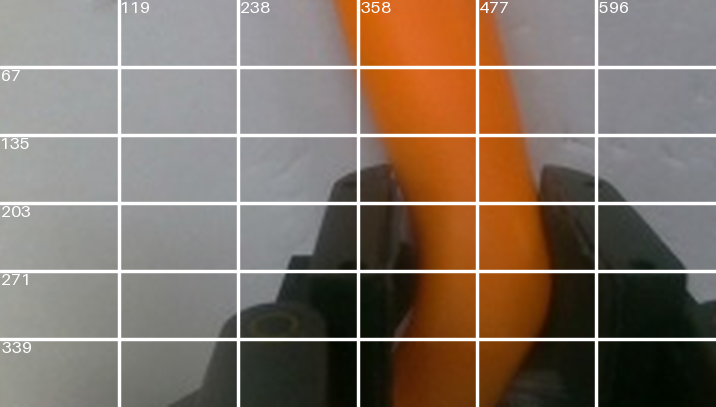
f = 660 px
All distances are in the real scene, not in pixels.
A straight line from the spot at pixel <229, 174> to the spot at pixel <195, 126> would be 1.1 centimetres long.
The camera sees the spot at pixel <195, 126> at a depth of 12.0 centimetres.
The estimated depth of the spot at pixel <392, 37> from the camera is 8.6 centimetres.
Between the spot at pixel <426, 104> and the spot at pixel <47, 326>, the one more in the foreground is the spot at pixel <426, 104>.
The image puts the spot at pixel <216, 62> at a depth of 12.1 centimetres.
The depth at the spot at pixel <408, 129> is 8.6 centimetres.
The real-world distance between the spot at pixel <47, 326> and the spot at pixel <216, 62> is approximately 5.4 centimetres.
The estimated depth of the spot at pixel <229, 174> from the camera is 11.7 centimetres.
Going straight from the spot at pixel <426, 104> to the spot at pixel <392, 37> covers 1.0 centimetres.
